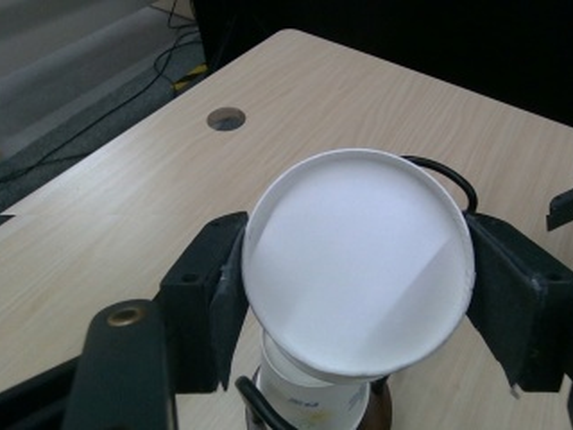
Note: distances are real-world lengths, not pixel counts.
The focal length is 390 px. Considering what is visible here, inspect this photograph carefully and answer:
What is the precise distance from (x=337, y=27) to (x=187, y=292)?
105.3 cm

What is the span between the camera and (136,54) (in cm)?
185.7

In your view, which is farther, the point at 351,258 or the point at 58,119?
the point at 58,119

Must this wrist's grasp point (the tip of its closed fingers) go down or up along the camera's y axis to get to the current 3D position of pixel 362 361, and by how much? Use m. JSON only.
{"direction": "down", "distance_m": 0.023}

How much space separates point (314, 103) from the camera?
52.0cm

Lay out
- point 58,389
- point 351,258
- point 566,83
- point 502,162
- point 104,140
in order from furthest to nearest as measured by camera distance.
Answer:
point 104,140 > point 566,83 > point 502,162 > point 351,258 > point 58,389

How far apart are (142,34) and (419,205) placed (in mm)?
2191

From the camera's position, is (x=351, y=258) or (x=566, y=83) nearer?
(x=351, y=258)

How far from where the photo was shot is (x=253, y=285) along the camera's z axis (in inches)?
3.47

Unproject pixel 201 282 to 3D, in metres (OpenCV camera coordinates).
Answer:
(-0.015, 0.012, 0.070)

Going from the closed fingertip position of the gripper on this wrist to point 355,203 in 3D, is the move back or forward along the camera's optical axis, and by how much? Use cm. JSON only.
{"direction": "back", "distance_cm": 2.3}

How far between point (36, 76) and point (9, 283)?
1.735 m

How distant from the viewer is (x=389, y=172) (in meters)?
0.091

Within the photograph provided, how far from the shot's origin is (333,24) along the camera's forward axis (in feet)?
3.244

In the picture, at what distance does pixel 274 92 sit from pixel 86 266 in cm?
31.9

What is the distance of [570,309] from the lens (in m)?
0.065

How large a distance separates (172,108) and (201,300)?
0.489 meters

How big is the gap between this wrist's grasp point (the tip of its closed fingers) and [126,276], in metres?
0.301

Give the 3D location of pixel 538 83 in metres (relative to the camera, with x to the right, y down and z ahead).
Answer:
(0.485, -0.254, 0.708)

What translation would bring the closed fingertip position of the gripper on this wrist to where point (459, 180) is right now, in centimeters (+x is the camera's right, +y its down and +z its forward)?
(9.9, -3.1, 14.2)

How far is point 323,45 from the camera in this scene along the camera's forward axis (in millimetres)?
612

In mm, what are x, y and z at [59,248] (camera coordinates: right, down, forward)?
(-213, 31, 383)

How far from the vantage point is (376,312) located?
0.275ft

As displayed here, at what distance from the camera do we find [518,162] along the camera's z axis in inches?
17.44

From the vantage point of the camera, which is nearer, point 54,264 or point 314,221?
point 314,221

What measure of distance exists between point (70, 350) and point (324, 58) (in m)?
0.495

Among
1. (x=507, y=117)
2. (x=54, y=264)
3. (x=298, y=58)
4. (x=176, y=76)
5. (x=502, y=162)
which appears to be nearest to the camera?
(x=54, y=264)
